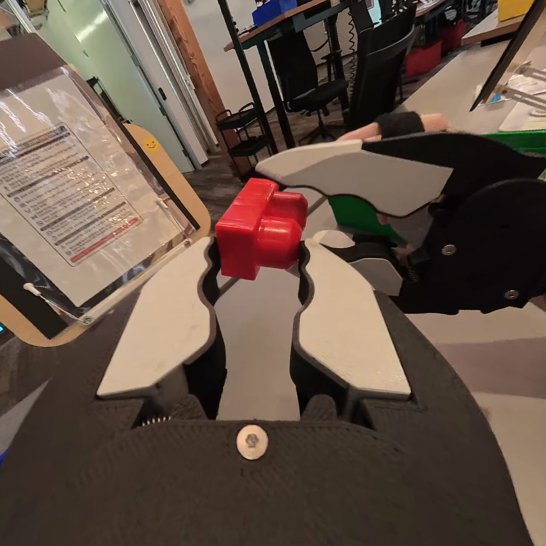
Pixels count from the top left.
From where the picture was taken, the spot at [160, 40] is about 360.0cm away.
Of the spot at [374, 142] and the spot at [154, 240], the one with the larger depth is the spot at [154, 240].
The camera is separated from the spot at [252, 304] by 49.8cm.
Weighing the spot at [261, 111] against the spot at [238, 359] for camera distance, the nearer is the spot at [238, 359].
From the viewpoint of this photo, the spot at [517, 45] is 52.5cm away.
From the spot at [154, 240] to the spot at [374, 142] it is 41.0cm.
